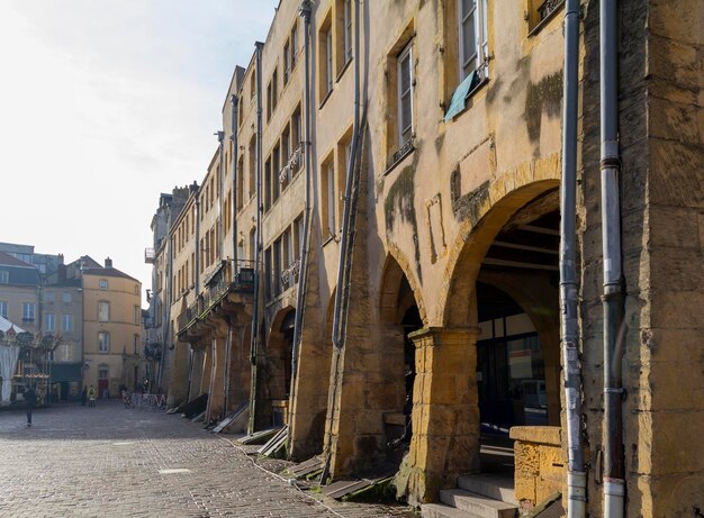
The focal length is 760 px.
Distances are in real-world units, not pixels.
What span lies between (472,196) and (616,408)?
3.53m

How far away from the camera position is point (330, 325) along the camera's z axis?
14.7 meters

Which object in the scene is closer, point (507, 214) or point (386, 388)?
point (507, 214)

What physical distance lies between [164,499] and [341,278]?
4.28 m

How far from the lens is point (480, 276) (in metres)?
12.9

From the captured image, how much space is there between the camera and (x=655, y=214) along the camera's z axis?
533cm

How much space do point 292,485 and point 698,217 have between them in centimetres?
806

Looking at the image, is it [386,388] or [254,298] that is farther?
[254,298]

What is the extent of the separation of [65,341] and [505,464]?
59.6 m

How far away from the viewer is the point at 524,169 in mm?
7207

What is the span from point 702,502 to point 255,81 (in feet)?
68.5

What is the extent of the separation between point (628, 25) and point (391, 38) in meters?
6.03

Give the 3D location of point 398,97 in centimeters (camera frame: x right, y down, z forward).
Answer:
(71, -245, 1153)

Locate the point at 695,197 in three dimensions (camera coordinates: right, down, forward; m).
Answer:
(2.47, -0.45, 5.48)

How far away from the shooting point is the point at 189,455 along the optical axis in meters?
16.7

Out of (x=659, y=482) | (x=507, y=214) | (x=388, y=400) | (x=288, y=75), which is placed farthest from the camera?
(x=288, y=75)

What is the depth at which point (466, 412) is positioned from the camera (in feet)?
30.1

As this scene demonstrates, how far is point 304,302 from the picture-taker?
15109 mm

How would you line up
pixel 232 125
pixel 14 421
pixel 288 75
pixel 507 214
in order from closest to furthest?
pixel 507 214
pixel 288 75
pixel 232 125
pixel 14 421

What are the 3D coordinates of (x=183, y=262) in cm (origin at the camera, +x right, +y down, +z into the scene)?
(-890, 18, 4025)

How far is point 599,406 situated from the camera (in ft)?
18.6

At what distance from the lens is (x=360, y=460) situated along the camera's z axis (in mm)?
11594

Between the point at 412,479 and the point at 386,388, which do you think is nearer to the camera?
the point at 412,479
